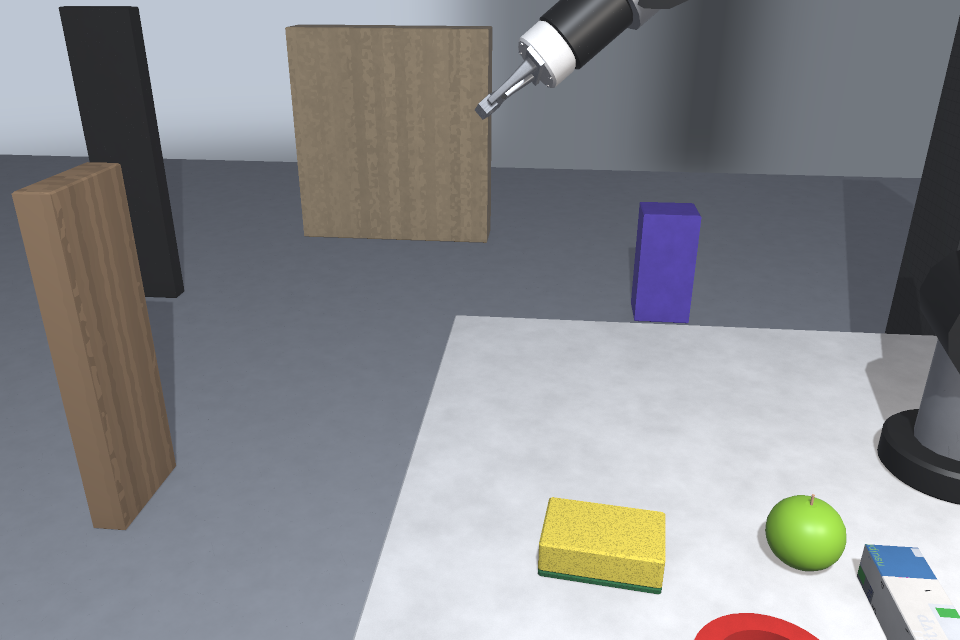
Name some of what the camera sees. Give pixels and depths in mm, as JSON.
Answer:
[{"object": "sponge", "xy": [603, 545], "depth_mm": 673}]

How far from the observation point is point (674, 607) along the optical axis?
65.7 centimetres

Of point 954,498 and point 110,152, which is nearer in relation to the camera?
point 954,498

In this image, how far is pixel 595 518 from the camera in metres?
0.71

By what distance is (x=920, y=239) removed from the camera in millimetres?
1809

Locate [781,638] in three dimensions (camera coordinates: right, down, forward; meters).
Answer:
(0.231, 0.244, 0.599)

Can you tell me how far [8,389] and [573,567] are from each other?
7.653 ft

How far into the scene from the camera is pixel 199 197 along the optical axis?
4.48m

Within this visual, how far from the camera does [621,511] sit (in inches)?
28.18

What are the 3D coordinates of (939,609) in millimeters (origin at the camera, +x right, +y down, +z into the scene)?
(356, 224, 606)

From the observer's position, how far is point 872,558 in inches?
25.98

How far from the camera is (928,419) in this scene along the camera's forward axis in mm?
810

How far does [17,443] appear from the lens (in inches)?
84.73

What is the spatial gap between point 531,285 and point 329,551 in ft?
5.64

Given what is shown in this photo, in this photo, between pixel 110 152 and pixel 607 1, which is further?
pixel 110 152

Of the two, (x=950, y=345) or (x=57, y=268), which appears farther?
(x=57, y=268)

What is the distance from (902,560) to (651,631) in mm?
222

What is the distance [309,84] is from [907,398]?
10.112ft
